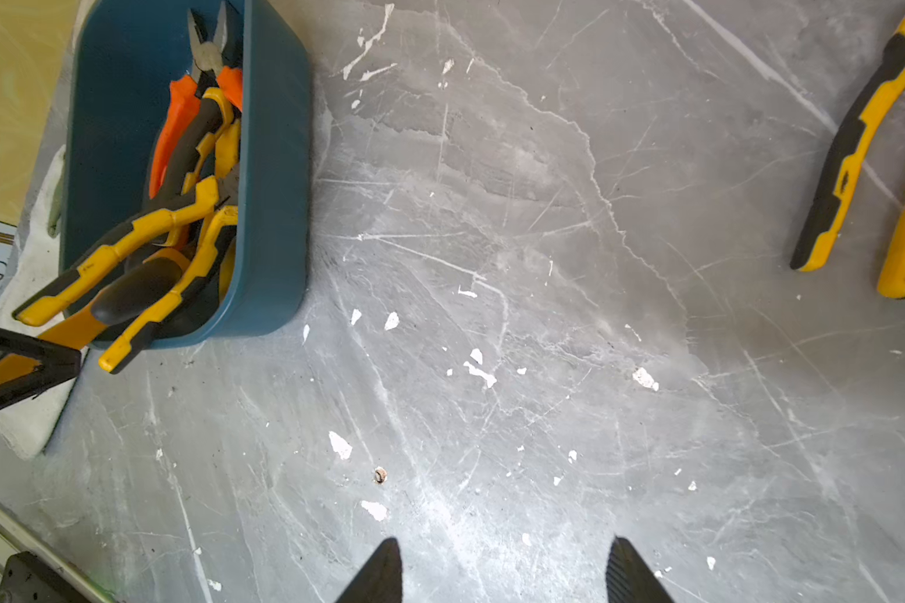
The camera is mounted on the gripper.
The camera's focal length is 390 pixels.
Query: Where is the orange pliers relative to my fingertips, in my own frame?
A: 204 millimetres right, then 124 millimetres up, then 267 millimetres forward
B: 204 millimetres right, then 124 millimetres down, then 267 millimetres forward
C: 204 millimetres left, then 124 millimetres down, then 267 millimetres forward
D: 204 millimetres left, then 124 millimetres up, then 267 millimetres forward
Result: D
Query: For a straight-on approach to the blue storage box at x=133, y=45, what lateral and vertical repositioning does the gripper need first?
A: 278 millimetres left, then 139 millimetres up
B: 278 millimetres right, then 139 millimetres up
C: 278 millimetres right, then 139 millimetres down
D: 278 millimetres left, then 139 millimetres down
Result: A
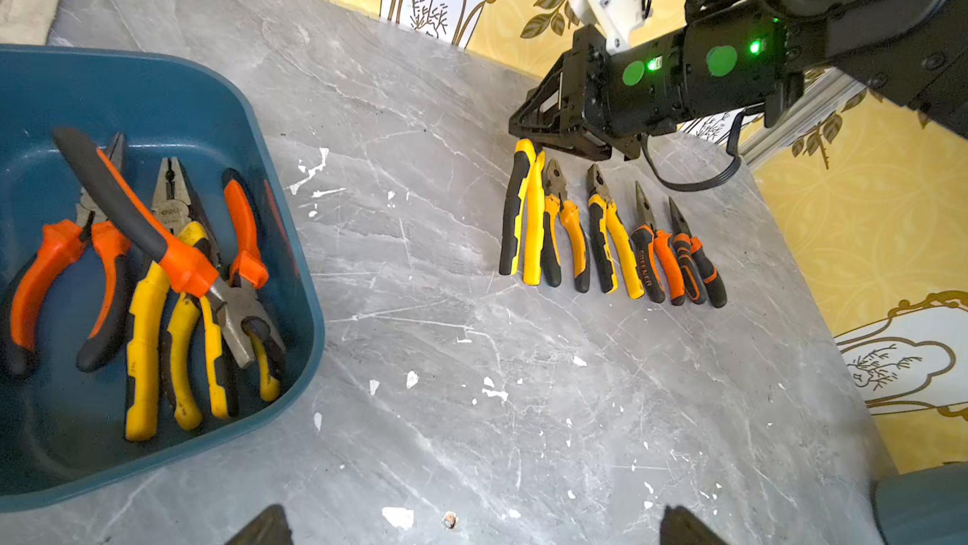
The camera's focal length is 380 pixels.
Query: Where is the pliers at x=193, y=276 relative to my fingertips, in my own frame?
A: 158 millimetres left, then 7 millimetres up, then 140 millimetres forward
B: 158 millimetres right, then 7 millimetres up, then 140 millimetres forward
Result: A
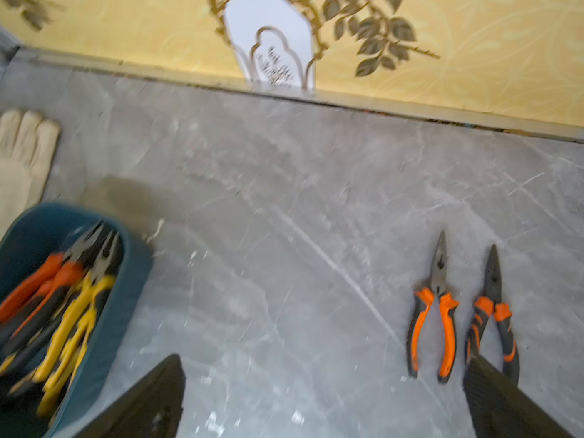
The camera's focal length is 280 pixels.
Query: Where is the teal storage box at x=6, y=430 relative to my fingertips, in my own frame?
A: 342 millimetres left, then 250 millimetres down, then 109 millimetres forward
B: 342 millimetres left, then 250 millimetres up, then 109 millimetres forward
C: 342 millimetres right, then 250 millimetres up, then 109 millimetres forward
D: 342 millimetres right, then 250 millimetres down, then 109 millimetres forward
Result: A
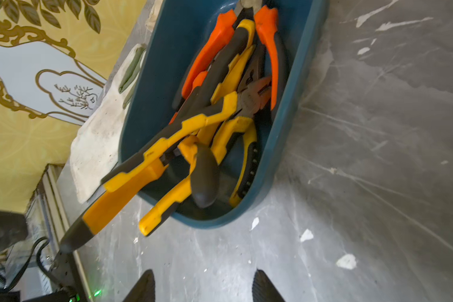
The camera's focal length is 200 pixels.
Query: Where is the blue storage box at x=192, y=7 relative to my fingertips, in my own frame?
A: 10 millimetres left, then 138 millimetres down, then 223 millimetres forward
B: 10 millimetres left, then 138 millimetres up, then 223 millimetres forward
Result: B
